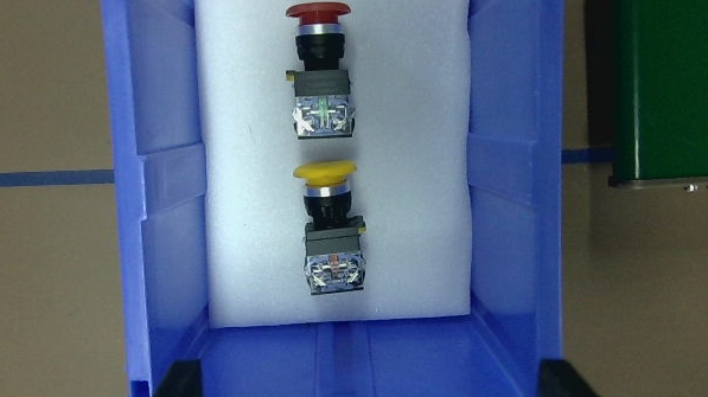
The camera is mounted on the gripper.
[request] Does aligning the hand with the red-capped button involve moving right?
a) Yes
b) No
[reply] b
[request] How far does the arm still need to advance before the fingertips are even with the red-capped button?
a) 13 inches
b) 9 inches
c) 7 inches
[reply] c
[request] I want to point straight at the red-capped button. In my camera view, up or down?
a) up
b) down
[reply] a
